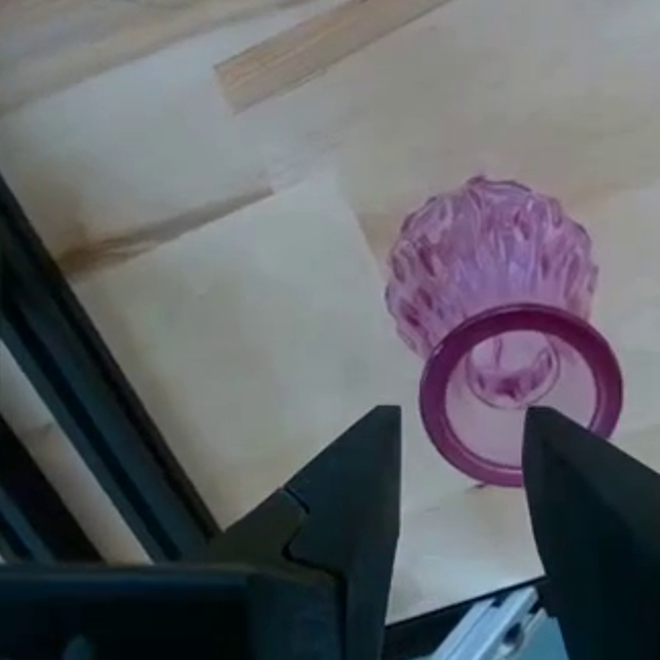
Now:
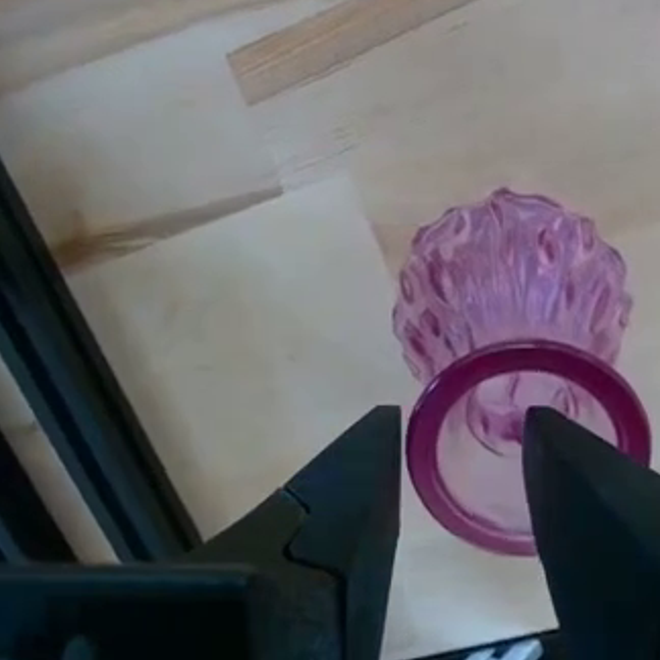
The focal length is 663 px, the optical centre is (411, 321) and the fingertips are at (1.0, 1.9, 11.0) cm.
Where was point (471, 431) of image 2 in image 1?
[471, 389]
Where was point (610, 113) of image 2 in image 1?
[573, 99]
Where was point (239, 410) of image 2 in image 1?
[246, 399]
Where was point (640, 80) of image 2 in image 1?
[598, 68]
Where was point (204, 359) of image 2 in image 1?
[209, 354]
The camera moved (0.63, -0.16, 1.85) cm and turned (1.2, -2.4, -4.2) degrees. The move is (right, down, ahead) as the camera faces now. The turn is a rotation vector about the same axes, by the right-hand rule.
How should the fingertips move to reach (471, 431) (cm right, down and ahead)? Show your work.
In image 1: (471, 389)
Lens distortion: small
With the camera's turn undone = (471, 389) rotated by (-1.2, 2.4, 4.2) degrees = (494, 409)
Disparity in x = 494 − 471 = 23 px
Pixels from centre = 494 − 411 = 83 px
Depth = (focal length × move right − pixels from centre × move ahead) ÷ disparity = (663 × 0.63 − 83 × 1.85) ÷ 23 = (417.69 − 153.55) ÷ 23 = 264.14 ÷ 23 = 11.5 cm
Right of the camera = (x − centre x) × depth ÷ focal length = (471 − 411) × 11.5 ÷ 663 = 1.0 cm
Down from the camera = (y − centre y) × depth ÷ focal length = (431 − 321) × 11.5 ÷ 663 = 1.9 cm
From the fingertips = (right, down, depth) − fingertips = (1.0, 1.9, 11.5) − (1.0, 1.9, 11.0) = (0.0, 0.0, 0.5) cm
Between the fingers? maybe
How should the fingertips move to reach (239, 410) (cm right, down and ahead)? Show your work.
In image 1: (246, 399)
Lens distortion: small
With the camera's turn undone = (246, 399) rotated by (-1.2, 2.4, 4.2) degrees = (269, 401)
Disparity in x = 269 − 239 = 30 px
Pixels from centre = 269 − 411 = -142 px
Depth = (focal length × move right − pixels from centre × move ahead) ÷ disparity = (663 × 0.63 − (-142) × 1.85) ÷ 30 = (417.69 − (-262.7)) ÷ 30 = 680.39 ÷ 30 = 22.7 cm
Right of the camera = (x − centre x) × depth ÷ focal length = (239 − 411) × 22.7 ÷ 663 = -5.9 cm
Down from the camera = (y − centre y) × depth ÷ focal length = (410 − 321) × 22.7 ÷ 663 = 3.0 cm
From the fingertips = (right, down, depth) − fingertips = (-5.9, 3.0, 22.7) − (1.0, 1.9, 11.0) = (-6.9, 1.1, 11.7) cm
Between the fingers? no
